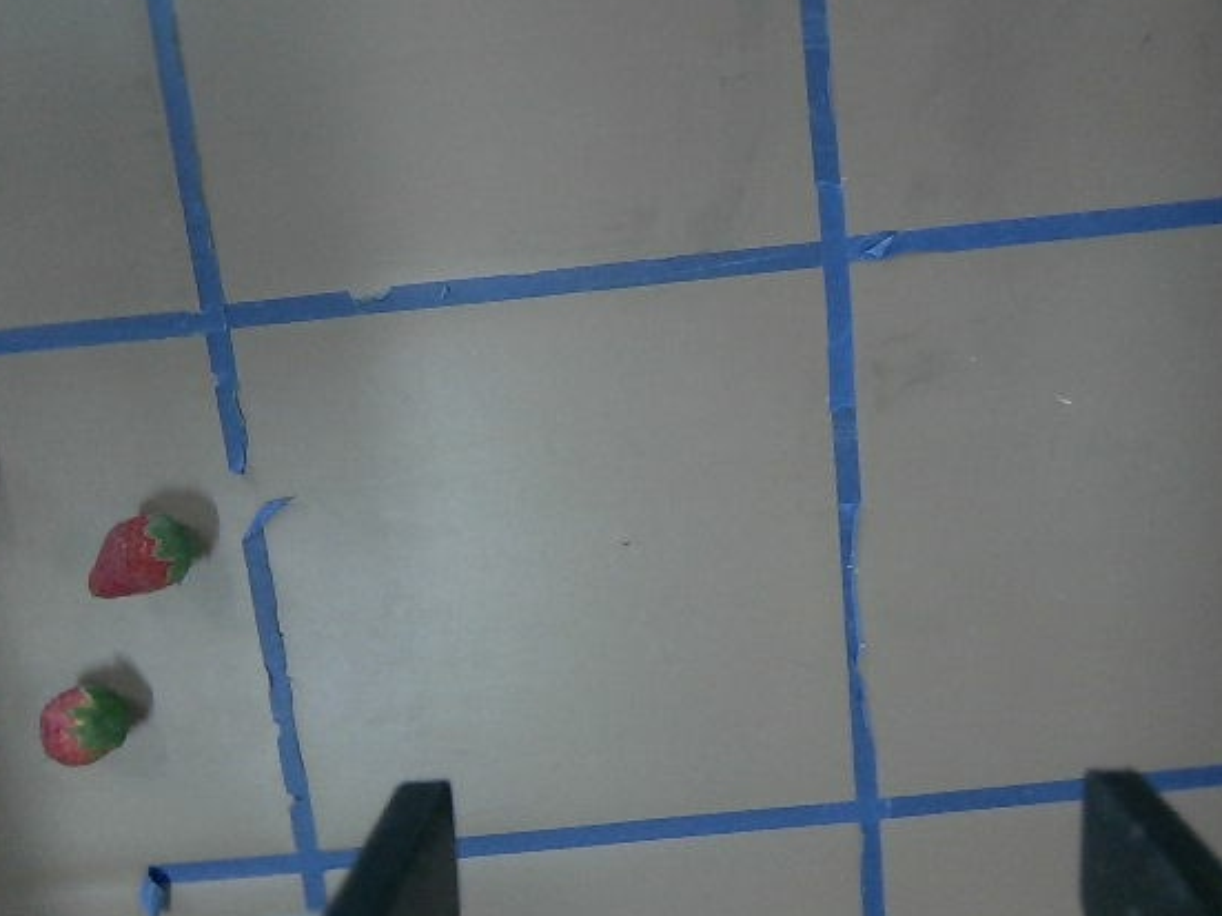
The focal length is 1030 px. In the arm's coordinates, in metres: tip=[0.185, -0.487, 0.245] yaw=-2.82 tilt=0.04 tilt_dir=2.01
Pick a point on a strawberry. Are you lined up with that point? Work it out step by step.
Strawberry: pixel (145, 557)
Going straight down, the gripper lands at: (717, 481)
Gap right in the picture: about -0.220 m
Gap up in the picture: about -0.019 m
Picture right, in the arm's axes = (cos(yaw), sin(yaw)) = (cos(-2.82), sin(-2.82)) = (-0.949, -0.316)
Picture up, in the arm's axes = (-sin(yaw), cos(yaw)) = (0.316, -0.949)
Move = gap right * picture right + gap up * picture up = -0.220 * (-0.949, -0.316) + (-0.019) * (0.316, -0.949) = (0.203, 0.088) m
Target = tip + move = (0.185, -0.487) + (0.203, 0.088) = (0.388, -0.399) m
Length of the move = sqrt(0.203^2 + 0.088^2) = 0.221 m
Lined up (within 0.02 m)? 0.221 >= 0.02, so no
